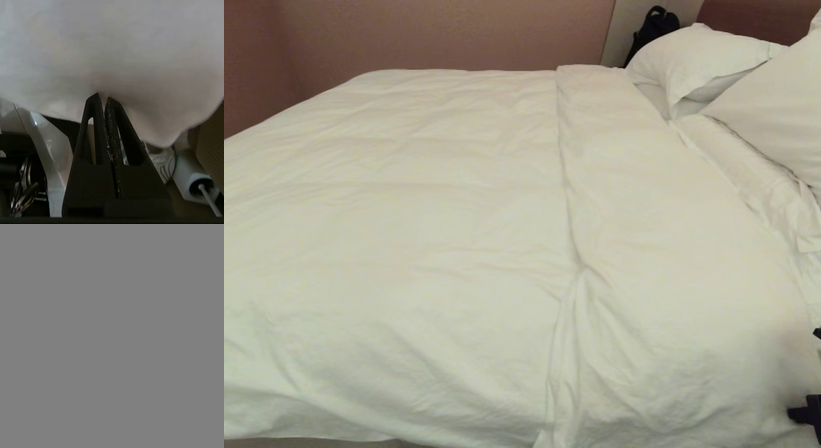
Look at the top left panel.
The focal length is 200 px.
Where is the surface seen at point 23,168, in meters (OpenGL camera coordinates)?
(-0.276, -0.176, -0.594)

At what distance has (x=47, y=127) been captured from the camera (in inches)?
19.61

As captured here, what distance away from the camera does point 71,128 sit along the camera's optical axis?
53.1 cm

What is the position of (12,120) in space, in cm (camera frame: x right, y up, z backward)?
(-25.5, -2.1, -48.8)

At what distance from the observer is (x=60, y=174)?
0.53m

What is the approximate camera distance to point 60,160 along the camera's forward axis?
530mm

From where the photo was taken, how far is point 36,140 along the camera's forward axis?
501mm

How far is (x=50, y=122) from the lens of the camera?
1.630 ft

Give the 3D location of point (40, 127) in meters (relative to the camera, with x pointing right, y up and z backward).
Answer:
(-0.183, -0.040, -0.494)

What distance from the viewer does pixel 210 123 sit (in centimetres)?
62.5

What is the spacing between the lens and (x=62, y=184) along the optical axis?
536 millimetres

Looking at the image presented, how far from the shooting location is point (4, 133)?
500mm
